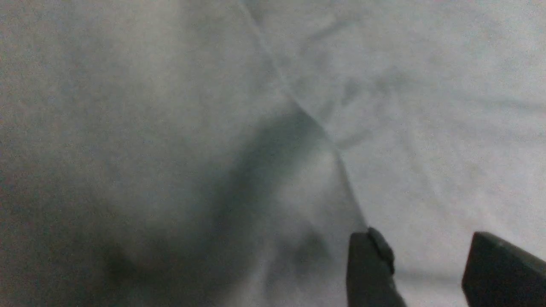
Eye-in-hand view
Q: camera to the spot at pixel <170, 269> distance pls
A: The distance from the camera to the spot at pixel <170, 269> is 14.0 centimeters.
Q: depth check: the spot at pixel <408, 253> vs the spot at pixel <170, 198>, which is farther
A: Between the spot at pixel <408, 253> and the spot at pixel <170, 198>, the object deeper in the scene is the spot at pixel <408, 253>.
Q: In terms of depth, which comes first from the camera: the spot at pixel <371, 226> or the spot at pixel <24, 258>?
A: Weighing the spot at pixel <371, 226> against the spot at pixel <24, 258> for camera distance, the nearer is the spot at pixel <24, 258>.
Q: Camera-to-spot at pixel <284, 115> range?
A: From the lens, the spot at pixel <284, 115> is about 15.3 centimeters away.
